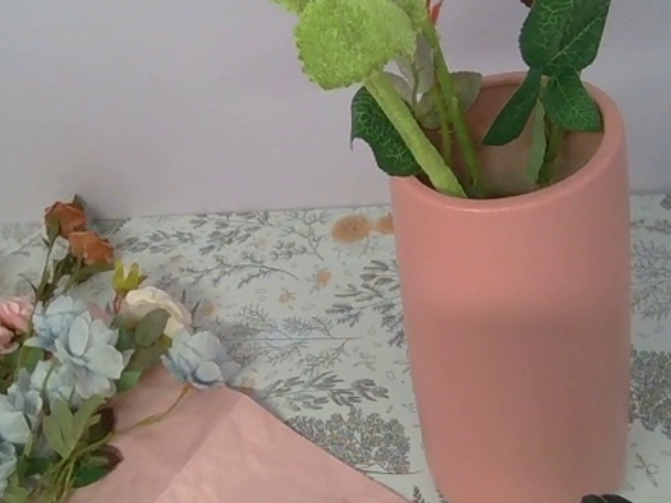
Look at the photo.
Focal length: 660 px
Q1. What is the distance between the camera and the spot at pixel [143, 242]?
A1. It's roughly 729 millimetres from the lens.

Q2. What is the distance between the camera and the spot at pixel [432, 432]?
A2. It's roughly 388 millimetres from the lens.

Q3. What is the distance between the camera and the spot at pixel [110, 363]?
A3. It's roughly 501 millimetres from the lens.

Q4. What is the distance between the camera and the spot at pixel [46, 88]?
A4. It's roughly 653 millimetres from the lens.

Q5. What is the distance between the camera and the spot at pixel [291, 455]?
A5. It's roughly 495 millimetres from the lens.

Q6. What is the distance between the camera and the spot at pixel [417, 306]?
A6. It's roughly 312 millimetres from the lens.

